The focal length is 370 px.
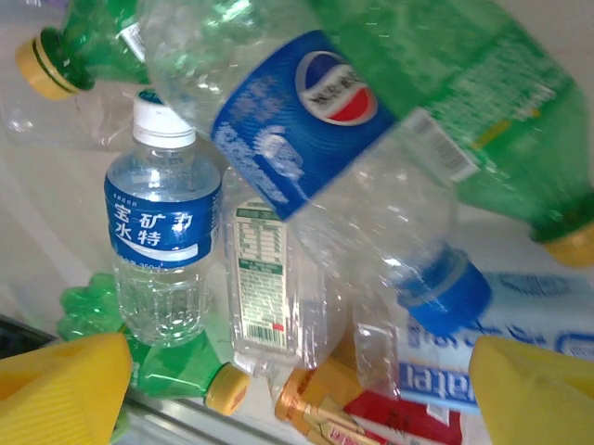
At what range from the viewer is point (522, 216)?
14.7 cm

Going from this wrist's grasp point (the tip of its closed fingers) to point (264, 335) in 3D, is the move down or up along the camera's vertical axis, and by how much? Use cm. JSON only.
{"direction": "down", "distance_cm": 2.4}

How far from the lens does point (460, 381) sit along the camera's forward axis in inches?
5.95

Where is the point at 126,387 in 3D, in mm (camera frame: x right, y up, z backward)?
(-44, -43, -94)

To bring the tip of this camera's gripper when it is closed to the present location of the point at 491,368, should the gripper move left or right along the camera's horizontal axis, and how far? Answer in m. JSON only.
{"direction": "right", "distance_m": 0.045}

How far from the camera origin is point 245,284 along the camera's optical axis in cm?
18.6

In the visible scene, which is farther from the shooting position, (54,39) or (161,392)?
(161,392)

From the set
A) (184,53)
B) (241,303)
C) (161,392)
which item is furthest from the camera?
(161,392)

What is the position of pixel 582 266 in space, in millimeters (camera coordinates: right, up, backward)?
(116, -18, -146)

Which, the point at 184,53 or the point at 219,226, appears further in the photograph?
the point at 219,226

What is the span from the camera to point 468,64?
0.403 ft

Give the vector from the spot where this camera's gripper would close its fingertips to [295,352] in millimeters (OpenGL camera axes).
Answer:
(-1, -32, -88)

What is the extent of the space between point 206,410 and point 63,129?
0.829 feet

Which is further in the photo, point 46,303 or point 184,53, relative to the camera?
point 46,303

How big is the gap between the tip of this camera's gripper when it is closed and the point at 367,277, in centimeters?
4.4

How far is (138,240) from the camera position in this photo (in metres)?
0.19

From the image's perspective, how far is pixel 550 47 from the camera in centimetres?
15.6

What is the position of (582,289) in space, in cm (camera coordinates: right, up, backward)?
(12.1, -2.8, -15.2)

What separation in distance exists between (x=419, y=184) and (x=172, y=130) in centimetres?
12.2

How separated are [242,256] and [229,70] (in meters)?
0.10

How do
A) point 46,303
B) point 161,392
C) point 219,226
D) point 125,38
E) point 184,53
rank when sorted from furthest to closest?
point 46,303 > point 161,392 > point 219,226 > point 125,38 > point 184,53

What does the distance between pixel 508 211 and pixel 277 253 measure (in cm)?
10.0

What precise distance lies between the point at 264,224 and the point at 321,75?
0.08m

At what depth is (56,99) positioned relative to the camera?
0.630 ft

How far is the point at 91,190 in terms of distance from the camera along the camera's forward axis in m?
0.31

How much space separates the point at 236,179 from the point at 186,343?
13.8cm

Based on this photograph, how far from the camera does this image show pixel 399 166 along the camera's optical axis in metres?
0.12
